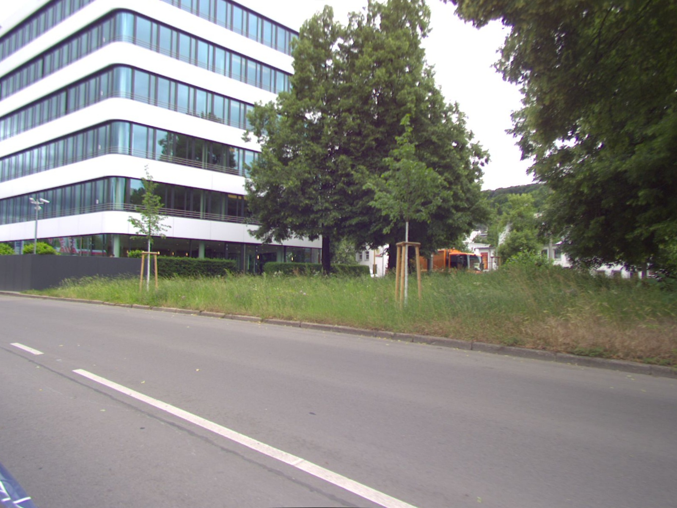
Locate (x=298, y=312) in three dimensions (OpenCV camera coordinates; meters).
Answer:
(-0.99, 1.40, 10.40)

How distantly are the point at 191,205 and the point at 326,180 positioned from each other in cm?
1955

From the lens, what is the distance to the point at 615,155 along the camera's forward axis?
13077 millimetres

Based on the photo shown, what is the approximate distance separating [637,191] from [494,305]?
9008 millimetres

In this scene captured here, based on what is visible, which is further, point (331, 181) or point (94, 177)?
point (94, 177)

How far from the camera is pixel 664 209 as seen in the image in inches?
478

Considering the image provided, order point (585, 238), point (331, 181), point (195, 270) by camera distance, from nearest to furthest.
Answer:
point (585, 238) < point (331, 181) < point (195, 270)

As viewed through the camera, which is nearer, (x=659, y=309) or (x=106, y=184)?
(x=659, y=309)

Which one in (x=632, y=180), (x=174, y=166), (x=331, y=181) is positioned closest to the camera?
(x=632, y=180)

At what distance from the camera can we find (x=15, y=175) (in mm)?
34161

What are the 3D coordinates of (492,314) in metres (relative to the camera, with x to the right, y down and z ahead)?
(2.86, 1.09, 7.97)

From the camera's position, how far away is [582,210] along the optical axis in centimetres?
1569

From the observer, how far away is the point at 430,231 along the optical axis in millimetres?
24612

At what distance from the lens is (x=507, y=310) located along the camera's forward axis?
787cm

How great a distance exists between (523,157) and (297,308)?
12.2 m

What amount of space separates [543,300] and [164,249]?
3417cm

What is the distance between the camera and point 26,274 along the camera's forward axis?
20.2 m

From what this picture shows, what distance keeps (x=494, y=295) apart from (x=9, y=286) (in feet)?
77.9

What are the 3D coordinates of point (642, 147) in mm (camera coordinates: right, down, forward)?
(8199, -2786, 11704)

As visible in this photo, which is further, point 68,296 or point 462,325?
point 68,296

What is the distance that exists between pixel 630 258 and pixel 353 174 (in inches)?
486

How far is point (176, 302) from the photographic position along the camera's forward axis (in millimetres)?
13524

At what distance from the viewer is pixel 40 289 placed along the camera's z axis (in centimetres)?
2033
